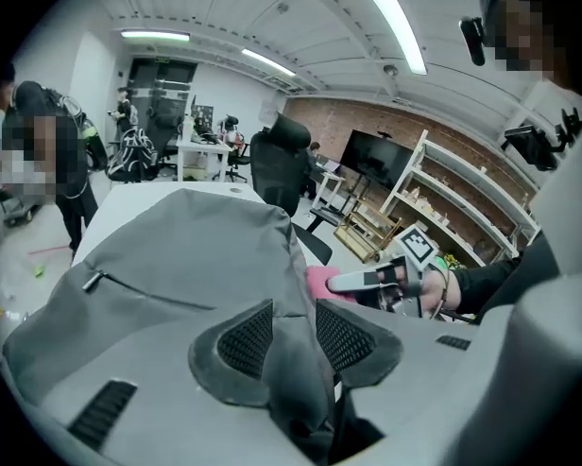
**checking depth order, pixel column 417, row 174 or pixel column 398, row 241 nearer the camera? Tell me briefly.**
Pretty sure it's pixel column 398, row 241.

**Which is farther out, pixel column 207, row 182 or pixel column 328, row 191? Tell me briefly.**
Pixel column 328, row 191 sits farther back.

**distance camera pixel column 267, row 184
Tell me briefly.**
I'd say 80.3 centimeters.

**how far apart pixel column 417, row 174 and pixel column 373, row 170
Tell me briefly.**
It's about 74.9 centimeters.

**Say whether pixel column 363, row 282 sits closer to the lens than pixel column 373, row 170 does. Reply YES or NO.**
YES

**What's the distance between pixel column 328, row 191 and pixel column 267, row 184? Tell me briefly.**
About 276.0 centimeters.

